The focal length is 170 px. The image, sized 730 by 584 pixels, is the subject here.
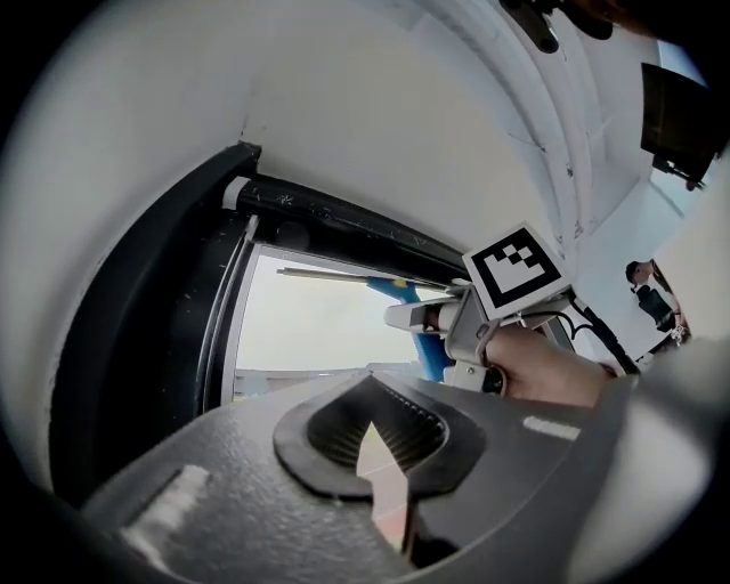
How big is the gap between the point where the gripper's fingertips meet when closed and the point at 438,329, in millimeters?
69

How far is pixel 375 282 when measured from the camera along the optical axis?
236 millimetres

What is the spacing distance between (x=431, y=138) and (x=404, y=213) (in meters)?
0.151

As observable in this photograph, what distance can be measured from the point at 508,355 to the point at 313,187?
1.098 feet

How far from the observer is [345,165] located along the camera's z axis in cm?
24.4

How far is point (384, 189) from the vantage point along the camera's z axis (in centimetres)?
28.9

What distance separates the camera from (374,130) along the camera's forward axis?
0.671 ft

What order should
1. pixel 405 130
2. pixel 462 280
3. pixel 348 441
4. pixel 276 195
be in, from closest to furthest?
pixel 348 441
pixel 276 195
pixel 405 130
pixel 462 280

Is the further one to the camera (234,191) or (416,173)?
(416,173)

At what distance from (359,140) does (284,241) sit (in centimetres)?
19.9

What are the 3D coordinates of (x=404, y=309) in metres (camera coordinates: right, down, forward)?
(0.040, 0.022, 0.181)

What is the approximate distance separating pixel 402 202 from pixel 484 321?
0.289 metres

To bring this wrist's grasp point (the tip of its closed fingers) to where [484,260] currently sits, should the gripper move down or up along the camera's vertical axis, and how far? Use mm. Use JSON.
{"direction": "up", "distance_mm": 75}

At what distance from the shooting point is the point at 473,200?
1.078 ft

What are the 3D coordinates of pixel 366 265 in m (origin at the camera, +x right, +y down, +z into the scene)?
(0.000, -0.029, 0.210)

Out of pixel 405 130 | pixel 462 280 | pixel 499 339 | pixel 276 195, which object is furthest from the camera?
pixel 462 280

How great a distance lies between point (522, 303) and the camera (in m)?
0.085

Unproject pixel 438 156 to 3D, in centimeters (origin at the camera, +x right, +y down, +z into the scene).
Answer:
(12.6, -23.4, 24.7)

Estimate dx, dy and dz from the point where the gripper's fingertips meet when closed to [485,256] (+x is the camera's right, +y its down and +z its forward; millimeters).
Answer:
(82, -78, 5)

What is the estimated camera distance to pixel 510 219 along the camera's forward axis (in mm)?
387

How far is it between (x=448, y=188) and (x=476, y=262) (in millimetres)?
273

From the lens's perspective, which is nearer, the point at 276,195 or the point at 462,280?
the point at 276,195

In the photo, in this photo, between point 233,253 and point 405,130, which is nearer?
point 233,253

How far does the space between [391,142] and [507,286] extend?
26.9cm

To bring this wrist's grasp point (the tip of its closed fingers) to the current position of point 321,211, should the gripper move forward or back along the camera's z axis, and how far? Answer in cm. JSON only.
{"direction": "forward", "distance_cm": 6.6}

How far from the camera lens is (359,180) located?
26.9 cm

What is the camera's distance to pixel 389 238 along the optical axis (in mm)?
221
